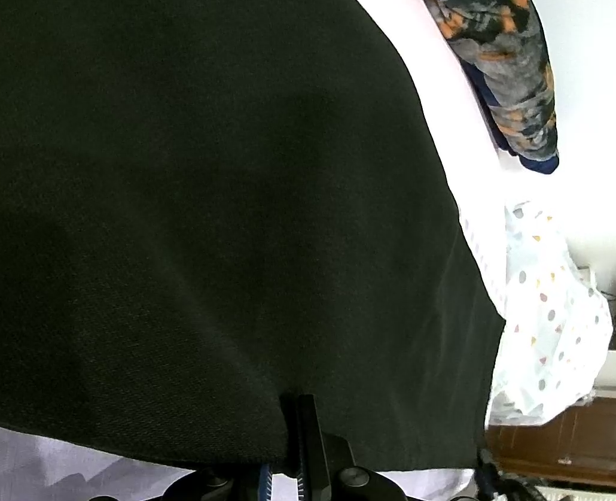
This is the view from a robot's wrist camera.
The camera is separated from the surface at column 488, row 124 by 53 cm.
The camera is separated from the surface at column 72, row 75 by 8 cm.
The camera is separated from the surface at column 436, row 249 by 23 cm.
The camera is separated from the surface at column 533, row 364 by 81 cm.
